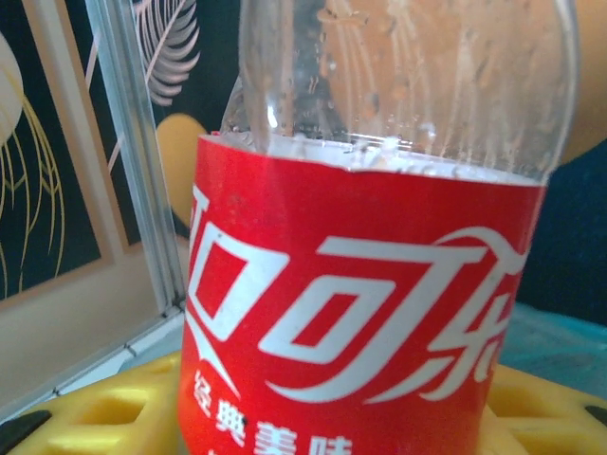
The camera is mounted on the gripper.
Question: What's the distance from my viewpoint to the spot at (90, 67)? (Unit: cm)
Answer: Approx. 48.3 cm.

Question: Can you tell how far the spot at (196, 376) is from the camera? (Unit: cm)
Answer: Approx. 5.7 cm.

Question: Compared with the spot at (481, 280), is the spot at (19, 391) closer to the camera?
Answer: No.

Question: Could you check which is nearer to the camera, the spot at (56, 278) or the spot at (173, 380)?
Answer: The spot at (173, 380).

